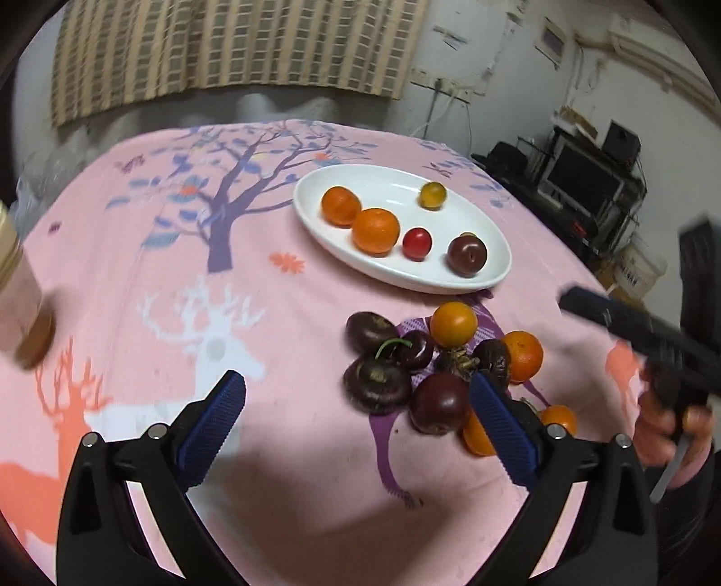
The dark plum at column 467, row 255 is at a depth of 249 mm.
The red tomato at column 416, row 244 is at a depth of 255 mm.
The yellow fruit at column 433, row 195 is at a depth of 349 mm.
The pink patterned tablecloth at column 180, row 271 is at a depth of 202 mm.
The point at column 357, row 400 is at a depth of 151 mm.
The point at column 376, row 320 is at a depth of 186 mm.
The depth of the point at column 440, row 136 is 1100 mm.
